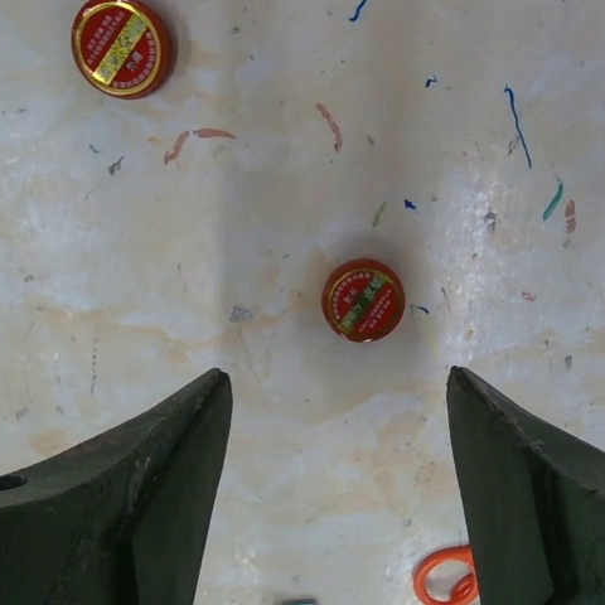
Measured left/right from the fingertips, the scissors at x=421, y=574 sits 3.0 cm right.
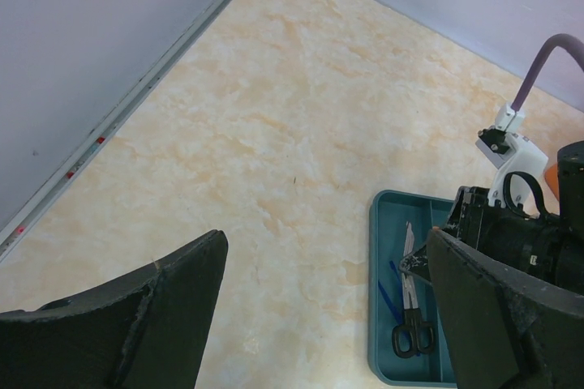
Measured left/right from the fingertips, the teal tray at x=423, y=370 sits 10.8 cm right.
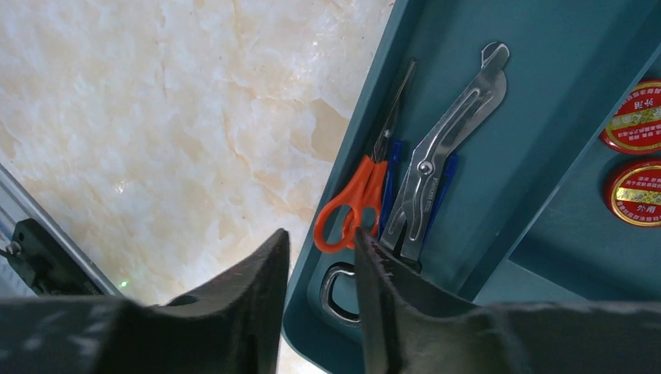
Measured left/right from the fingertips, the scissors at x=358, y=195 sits 1.7 cm right.
